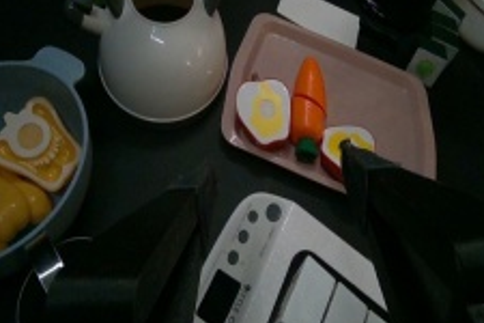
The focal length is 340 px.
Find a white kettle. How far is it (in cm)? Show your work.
Location: (162, 54)
Edge pixels: (81, 24), (218, 13)
Size in pixels = √((218 − 81)² + (24 − 13)²) = 137 px
Actual size ≈ 10.6 cm
Distance from the camera = focal length × actual size / size in pixels = 340 × 10.6 / 137 = 26.3 cm
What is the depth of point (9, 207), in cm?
20.5
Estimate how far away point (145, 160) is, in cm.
27.2
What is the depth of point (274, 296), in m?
0.215
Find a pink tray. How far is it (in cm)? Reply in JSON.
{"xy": [379, 97], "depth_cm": 35.6}
